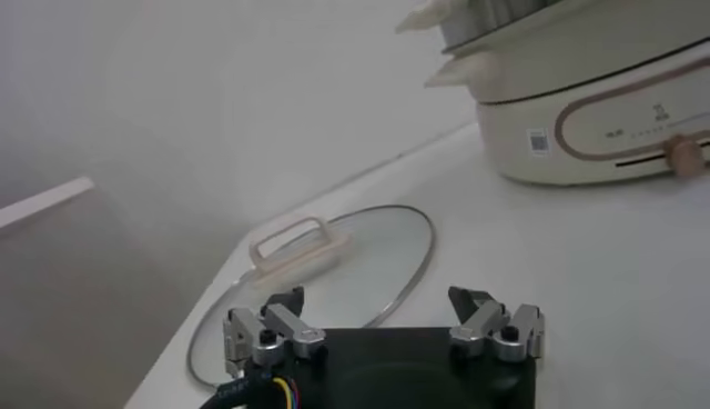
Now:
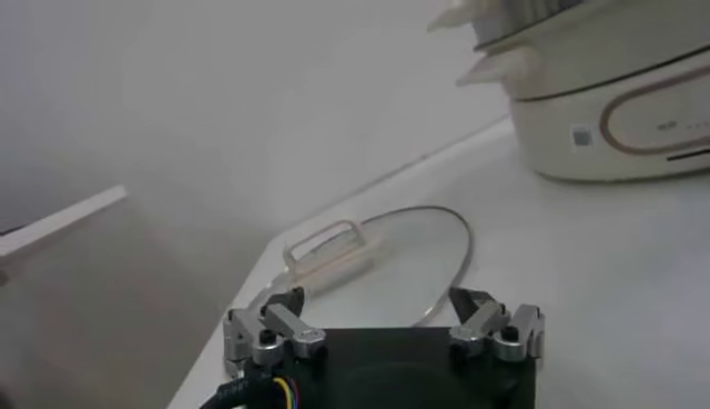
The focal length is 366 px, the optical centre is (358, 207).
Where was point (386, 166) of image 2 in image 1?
[360, 164]
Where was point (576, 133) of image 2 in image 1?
[533, 138]
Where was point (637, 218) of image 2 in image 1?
[587, 221]
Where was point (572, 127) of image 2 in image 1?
[530, 131]
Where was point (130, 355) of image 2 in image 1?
[94, 352]
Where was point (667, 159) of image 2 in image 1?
[615, 165]
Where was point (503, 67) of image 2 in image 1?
[467, 70]
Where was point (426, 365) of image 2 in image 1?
on the gripper
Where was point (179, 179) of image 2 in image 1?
[149, 172]
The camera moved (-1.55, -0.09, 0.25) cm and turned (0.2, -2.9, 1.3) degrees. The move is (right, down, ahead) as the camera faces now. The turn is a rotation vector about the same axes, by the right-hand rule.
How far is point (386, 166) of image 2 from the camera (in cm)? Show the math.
In image 1: (360, 164)
Lens distortion: small
Corrected for the turn = (360, 164) rotated by (-0.2, 2.9, -1.3) degrees = (378, 165)
Disparity in x = 378 − 386 = -8 px, too small to triangulate
Estimated depth ≈ 70.1 cm
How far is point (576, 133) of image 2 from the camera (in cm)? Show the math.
In image 1: (533, 138)
Lens distortion: small
Corrected for the turn = (533, 138) rotated by (-0.2, 2.9, -1.3) degrees = (555, 133)
Disparity in x = 555 − 576 = -21 px
Pixels from centre = 555 − 358 = 197 px
Depth = (focal length × move right − pixels from centre × move ahead) ÷ disparity = (366 × (-1.55) − 197 × 0.25) ÷ (-21) = (-567.3 − 49.25) ÷ (-21) = -616.55 ÷ (-21) = 29.4 cm
